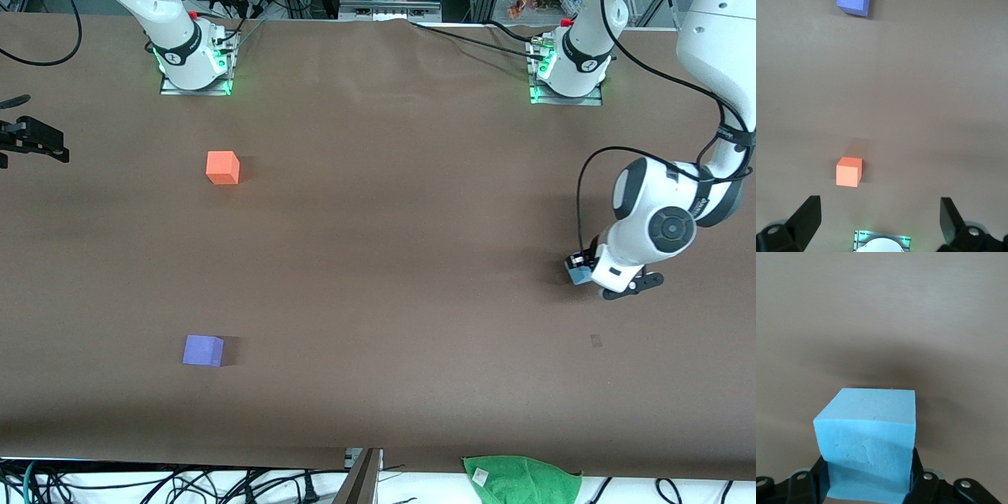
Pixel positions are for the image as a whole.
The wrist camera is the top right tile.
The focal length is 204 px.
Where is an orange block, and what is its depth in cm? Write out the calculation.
Position in the image: (849, 171)
Opposite edges: (847, 186), (850, 157)
Size in pixels = √((850 - 847)² + (186 - 157)²) = 29 px
True size ≈ 8.3 cm
Distance = focal length × true size / size in pixels = 204 × 8.3 / 29 = 58.4 cm
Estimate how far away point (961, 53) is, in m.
0.522
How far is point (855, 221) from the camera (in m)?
0.686
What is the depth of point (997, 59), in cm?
52.3
